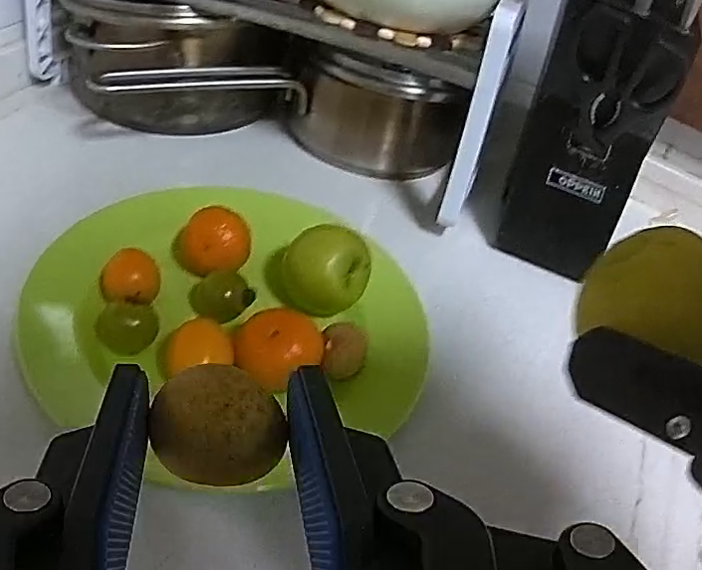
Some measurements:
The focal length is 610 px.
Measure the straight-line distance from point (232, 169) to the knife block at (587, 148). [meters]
0.265

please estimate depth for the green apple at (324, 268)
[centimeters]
32.6

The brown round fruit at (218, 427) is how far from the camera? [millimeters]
111

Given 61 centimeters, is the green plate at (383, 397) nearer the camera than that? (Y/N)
Y

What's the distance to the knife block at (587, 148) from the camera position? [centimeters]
39.0

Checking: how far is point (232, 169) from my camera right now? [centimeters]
46.0

